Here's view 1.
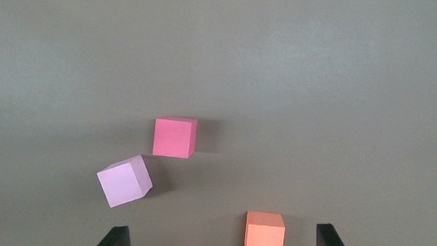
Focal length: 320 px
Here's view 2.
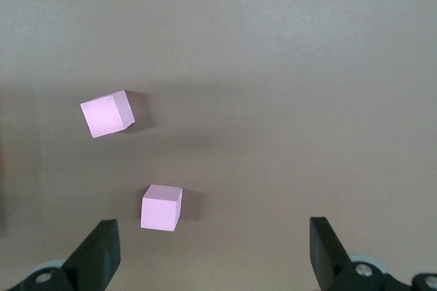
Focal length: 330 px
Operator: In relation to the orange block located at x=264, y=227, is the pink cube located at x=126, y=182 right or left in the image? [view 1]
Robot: left
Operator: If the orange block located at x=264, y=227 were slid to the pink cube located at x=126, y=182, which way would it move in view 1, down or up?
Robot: up
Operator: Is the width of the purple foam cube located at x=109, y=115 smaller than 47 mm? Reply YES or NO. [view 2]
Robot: NO
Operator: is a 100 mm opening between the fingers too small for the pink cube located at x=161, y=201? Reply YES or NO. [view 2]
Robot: NO
